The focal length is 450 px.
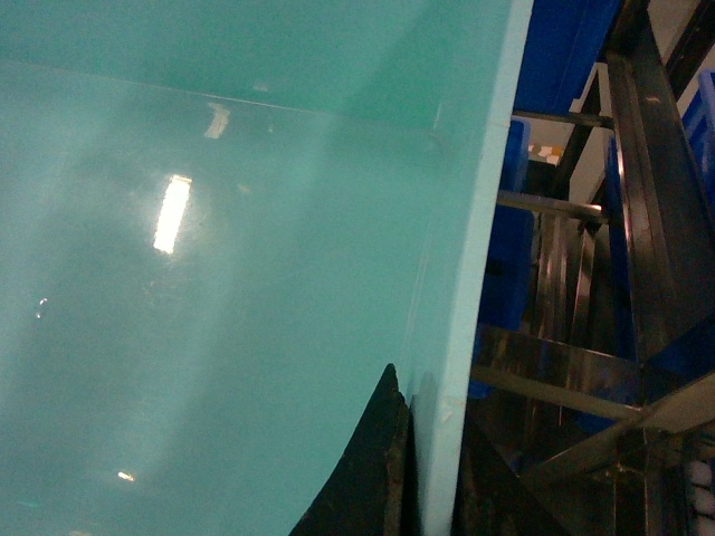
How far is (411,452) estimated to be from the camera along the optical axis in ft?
0.266

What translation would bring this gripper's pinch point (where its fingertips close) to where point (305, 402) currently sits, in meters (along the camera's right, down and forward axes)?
(-0.030, 0.023, 0.062)

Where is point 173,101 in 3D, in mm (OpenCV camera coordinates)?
(-85, -79, 201)

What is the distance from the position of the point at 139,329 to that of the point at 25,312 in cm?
5.1

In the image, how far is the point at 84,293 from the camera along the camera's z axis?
0.182 meters

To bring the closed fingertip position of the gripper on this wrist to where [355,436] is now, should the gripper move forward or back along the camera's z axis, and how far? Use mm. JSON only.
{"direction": "back", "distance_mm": 25}

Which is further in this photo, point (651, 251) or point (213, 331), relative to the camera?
point (651, 251)

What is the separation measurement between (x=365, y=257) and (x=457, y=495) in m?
0.117

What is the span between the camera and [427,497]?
68 millimetres

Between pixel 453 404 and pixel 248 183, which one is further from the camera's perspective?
pixel 248 183

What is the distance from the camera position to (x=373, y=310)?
6.73 inches

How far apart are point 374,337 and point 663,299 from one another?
310mm

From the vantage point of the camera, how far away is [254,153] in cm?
19.1

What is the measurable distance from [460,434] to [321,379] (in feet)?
0.337

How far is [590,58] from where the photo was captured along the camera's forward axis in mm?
640

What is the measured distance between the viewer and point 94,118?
0.657 ft

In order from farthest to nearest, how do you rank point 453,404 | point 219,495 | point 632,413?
point 632,413
point 219,495
point 453,404

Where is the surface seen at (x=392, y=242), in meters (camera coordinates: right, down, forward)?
(0.012, -0.013, 0.178)

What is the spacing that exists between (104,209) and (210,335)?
0.073 metres

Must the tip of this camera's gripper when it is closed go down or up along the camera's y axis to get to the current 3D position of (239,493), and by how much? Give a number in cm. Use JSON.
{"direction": "down", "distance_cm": 5.5}

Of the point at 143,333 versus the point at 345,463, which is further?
the point at 143,333

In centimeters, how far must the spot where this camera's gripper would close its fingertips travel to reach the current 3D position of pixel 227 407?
9.2

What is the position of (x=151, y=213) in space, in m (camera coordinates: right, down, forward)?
(-0.087, -0.026, 0.184)

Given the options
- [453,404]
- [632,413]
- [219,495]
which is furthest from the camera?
[632,413]

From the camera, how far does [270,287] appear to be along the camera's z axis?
17.6 cm

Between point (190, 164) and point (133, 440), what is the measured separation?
112 mm

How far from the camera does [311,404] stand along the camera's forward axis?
16.3cm
